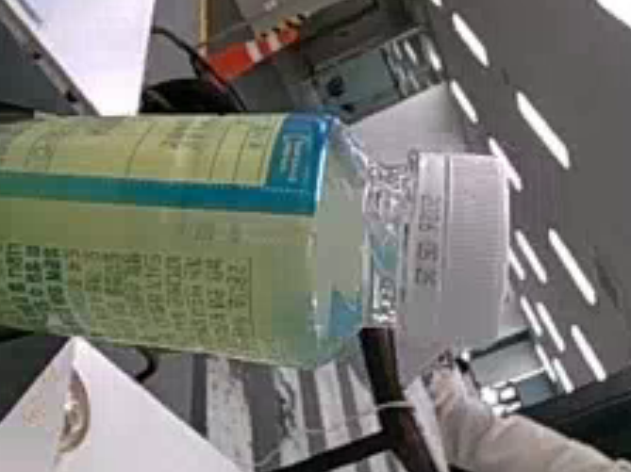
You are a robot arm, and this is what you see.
Q1. Tell me: the spot at column 471, row 425 or the spot at column 383, row 26, which is nearer the camera?
[a] the spot at column 383, row 26
[b] the spot at column 471, row 425
A1. b

Q2. How much distance separates the camera from the spot at column 553, row 442?
[a] 93 centimetres
[b] 145 centimetres
A2. b

Q3. Estimate the extra distance from the camera to the spot at column 230, row 388 compared with the spot at column 91, row 433.
[a] 992 centimetres
[b] 231 centimetres
[c] 478 centimetres
A3. b

Q4. how far is it the spot at column 230, row 388 to the spot at column 471, row 425
[a] 1439 centimetres
[b] 687 centimetres
[c] 156 centimetres
[d] 328 centimetres
A4. c

